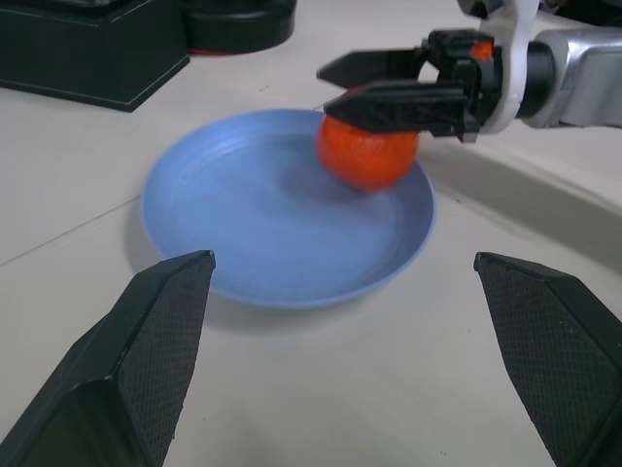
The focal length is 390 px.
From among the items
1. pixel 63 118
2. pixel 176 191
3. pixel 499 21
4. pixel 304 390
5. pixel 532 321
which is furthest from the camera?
pixel 63 118

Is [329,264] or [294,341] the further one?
[329,264]

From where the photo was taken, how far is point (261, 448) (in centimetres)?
16.2

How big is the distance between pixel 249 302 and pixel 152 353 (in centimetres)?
12.9

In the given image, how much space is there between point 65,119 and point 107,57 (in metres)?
0.07

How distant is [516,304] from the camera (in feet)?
0.27

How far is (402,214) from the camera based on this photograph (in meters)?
0.26

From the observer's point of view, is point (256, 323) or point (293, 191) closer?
point (256, 323)

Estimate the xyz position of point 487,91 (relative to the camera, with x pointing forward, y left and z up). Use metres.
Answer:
(0.206, -0.095, 0.077)

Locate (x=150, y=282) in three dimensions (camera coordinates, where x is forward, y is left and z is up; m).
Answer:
(0.076, 0.032, -0.010)

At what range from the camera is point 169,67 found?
397mm

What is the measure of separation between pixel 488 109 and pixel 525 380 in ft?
0.57

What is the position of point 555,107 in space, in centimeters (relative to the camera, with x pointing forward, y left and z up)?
(22.1, -14.1, 7.4)

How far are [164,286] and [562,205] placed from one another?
302 millimetres

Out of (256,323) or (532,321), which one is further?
(256,323)

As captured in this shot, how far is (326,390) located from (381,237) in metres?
0.10

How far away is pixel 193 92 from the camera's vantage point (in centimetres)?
38.6

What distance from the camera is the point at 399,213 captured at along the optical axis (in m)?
0.26

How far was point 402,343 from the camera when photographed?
19.9cm

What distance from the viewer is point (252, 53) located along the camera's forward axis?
1.491ft

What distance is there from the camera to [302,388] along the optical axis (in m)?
0.18

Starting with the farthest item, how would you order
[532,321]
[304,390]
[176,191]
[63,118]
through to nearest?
[63,118] > [176,191] > [304,390] > [532,321]

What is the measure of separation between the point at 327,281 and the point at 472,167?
0.564 ft
